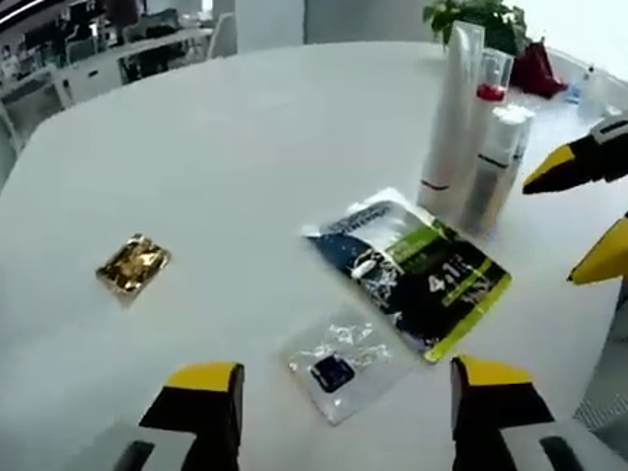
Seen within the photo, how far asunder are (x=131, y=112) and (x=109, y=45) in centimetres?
371.6

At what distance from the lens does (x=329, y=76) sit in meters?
0.679

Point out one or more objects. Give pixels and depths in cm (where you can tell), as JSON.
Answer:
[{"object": "white table", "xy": [207, 149], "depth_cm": 40.4}, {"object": "green-and-black packet", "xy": [412, 274], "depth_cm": 23.9}, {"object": "small clear sachet", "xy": [340, 362]}]

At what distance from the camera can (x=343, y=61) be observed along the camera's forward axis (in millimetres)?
814

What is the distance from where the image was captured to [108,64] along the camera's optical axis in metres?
1.524

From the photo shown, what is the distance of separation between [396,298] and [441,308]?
0.036m

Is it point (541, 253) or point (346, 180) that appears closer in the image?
point (541, 253)

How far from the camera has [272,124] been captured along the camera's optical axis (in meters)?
0.458

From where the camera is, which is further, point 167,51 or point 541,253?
point 167,51

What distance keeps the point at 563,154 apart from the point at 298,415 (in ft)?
0.798

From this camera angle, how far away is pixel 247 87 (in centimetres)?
61.5

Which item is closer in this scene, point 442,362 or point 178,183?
point 442,362

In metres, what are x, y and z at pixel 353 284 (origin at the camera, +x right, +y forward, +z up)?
(0.031, 0.238, -0.038)

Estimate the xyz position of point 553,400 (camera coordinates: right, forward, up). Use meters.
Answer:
(0.168, 0.148, -0.124)

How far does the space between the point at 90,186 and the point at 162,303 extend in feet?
0.860

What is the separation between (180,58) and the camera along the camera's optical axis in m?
2.612

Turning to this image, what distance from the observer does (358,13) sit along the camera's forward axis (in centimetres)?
259.7

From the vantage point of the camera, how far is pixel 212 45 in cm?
146.2
